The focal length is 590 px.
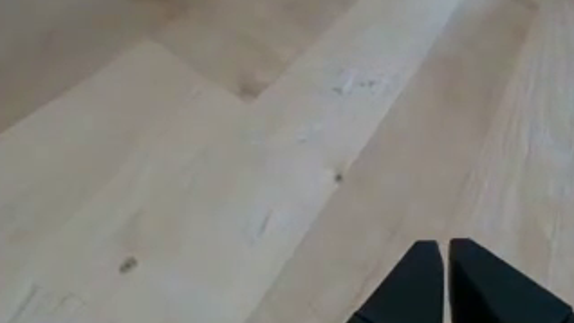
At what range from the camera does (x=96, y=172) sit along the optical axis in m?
0.192

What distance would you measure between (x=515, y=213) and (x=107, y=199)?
6.46 inches

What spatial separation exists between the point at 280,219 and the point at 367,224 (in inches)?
1.32

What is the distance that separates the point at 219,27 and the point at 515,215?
0.151 meters

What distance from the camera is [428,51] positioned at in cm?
30.1

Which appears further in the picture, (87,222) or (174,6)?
(174,6)

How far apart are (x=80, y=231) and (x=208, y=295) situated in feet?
0.132

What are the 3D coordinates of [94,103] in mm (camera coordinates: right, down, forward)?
(-63, -19, 208)

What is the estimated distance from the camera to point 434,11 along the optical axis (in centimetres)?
32.9

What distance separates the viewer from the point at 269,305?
182 mm

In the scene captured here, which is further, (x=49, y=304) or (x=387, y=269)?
(x=387, y=269)

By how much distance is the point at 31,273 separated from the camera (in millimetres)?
167

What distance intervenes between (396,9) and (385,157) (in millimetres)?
114

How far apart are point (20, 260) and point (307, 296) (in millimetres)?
81

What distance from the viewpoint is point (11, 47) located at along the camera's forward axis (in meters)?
0.212

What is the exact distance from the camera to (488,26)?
0.341 meters

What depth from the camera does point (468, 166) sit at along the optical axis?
254 mm

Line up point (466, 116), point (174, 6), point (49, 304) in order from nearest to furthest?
point (49, 304) → point (174, 6) → point (466, 116)

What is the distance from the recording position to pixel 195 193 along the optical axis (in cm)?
19.9

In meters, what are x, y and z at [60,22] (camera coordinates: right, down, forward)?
(-0.080, -0.050, 0.226)

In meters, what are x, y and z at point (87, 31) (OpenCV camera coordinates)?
(-0.071, -0.048, 0.228)

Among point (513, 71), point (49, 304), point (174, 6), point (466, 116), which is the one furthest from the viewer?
point (513, 71)

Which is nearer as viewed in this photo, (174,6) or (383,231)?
(383,231)
